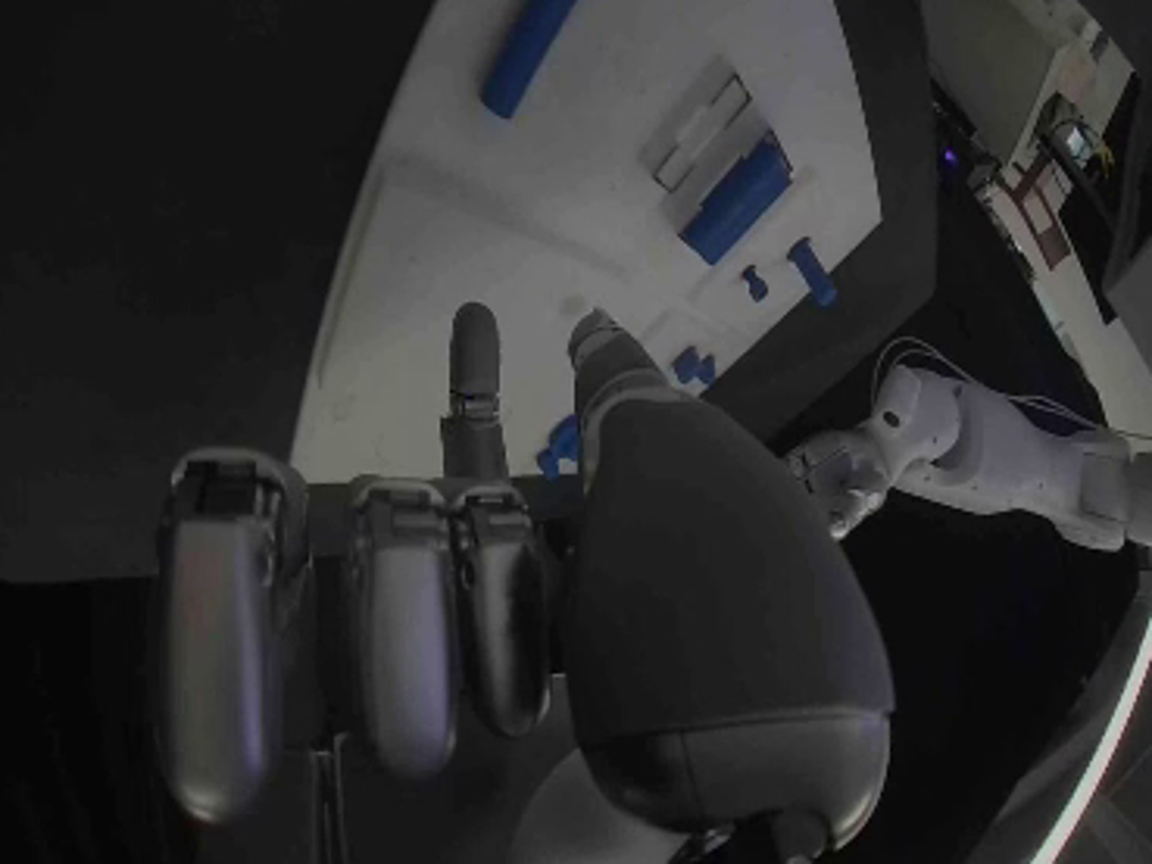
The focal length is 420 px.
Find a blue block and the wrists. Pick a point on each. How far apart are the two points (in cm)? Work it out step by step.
Blue block: pixel (741, 194), depth ≈ 18.5 cm
Wrists: pixel (894, 422), depth ≈ 37.4 cm
Gap in the image plane ≈ 29.9 cm
Depth gap = 37.4 - 18.5 = 18.9 cm
Distance = sqrt(gap in the image plane^2 + depth gap^2) = sqrt(29.9^2 + 18.9^2) = 35.4 cm
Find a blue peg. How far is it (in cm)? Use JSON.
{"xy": [535, 32], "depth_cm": 11.5}
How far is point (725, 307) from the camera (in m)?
0.31
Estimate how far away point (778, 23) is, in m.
0.14
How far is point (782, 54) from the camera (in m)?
0.16
